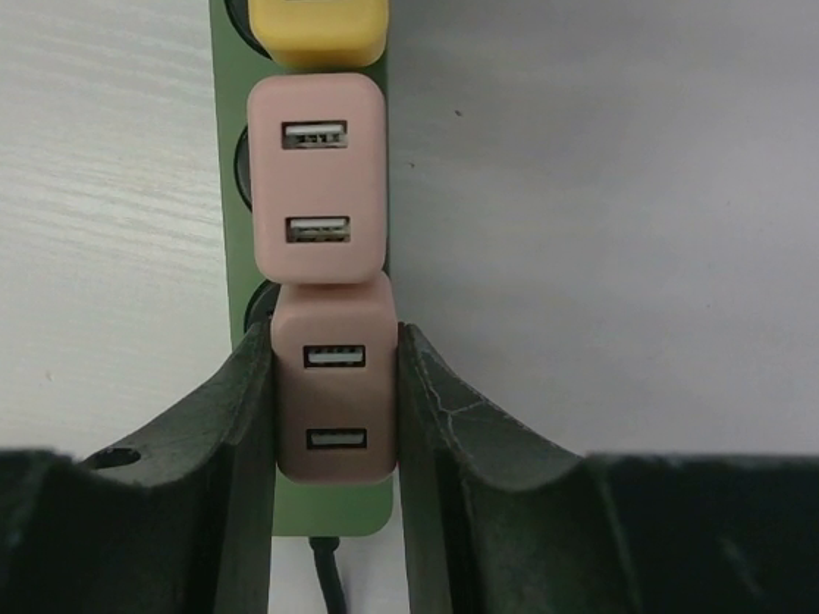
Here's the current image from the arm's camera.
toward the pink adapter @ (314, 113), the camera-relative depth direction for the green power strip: closer
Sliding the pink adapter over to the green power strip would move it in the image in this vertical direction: down.
